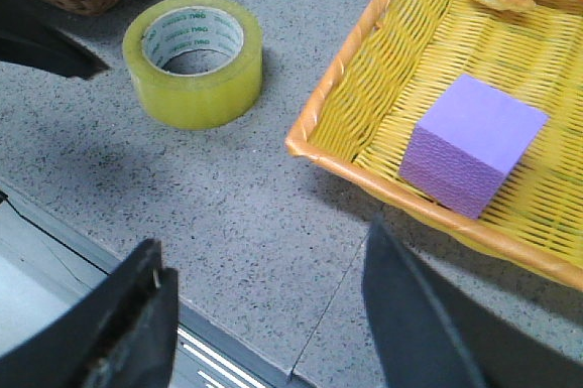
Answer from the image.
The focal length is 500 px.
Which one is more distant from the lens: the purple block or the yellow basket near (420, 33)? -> The yellow basket lies farther out.
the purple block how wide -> Around 0.058 meters, I'd say.
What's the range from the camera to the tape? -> Around 0.430 meters.
